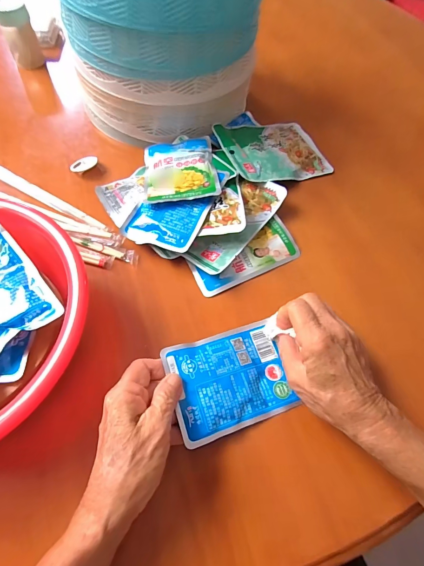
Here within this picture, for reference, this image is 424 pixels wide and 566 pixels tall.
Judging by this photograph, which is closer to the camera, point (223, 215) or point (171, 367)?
point (171, 367)

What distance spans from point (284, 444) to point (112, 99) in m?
0.442

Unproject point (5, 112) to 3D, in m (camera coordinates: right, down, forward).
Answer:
(-0.308, -0.253, 0.479)

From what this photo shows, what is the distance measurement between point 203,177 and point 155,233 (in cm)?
9.3

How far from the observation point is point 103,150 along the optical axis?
45.0cm

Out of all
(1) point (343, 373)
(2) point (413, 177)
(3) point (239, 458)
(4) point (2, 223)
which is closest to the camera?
(1) point (343, 373)

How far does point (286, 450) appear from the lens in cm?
28.6

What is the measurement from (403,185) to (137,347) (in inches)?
16.39

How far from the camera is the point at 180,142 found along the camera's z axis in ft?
1.431

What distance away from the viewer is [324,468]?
11.15 inches

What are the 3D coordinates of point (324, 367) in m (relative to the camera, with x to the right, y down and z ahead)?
(0.089, 0.066, 0.255)

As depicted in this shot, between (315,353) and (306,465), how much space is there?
4.23 inches

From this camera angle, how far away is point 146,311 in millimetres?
342

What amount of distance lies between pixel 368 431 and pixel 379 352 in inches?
4.57

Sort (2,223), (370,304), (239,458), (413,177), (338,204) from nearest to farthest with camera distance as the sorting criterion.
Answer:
(239,458), (2,223), (370,304), (338,204), (413,177)

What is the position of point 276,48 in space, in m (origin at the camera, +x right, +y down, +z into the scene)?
(0.117, -0.422, 0.580)

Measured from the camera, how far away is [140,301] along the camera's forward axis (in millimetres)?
346

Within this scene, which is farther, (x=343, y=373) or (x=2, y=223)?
(x=2, y=223)

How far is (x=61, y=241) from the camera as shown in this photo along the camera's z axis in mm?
295

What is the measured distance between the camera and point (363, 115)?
20.84 inches

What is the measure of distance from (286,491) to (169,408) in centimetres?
12.5

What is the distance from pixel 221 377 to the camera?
29.7 cm

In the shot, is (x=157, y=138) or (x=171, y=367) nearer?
(x=171, y=367)
